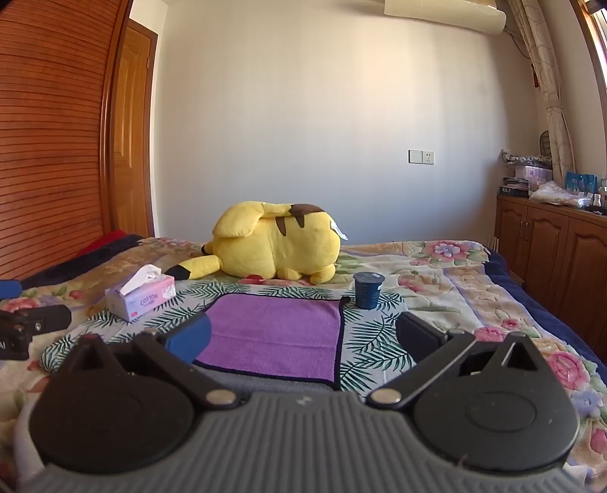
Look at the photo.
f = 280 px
What's the camera's distance to the spot at (x=458, y=98)? In centimetres, please.
Answer: 146 cm
What's the spatial distance between the spot at (x=412, y=194) and the spot at (x=132, y=401)? In centimetres, please.
Answer: 182 cm
the depth at the spot at (x=518, y=150)? In centimetres, please.
Answer: 145 cm
How far does the camera sit from the spot at (x=147, y=286)? In centimetres, please.
Answer: 54 cm
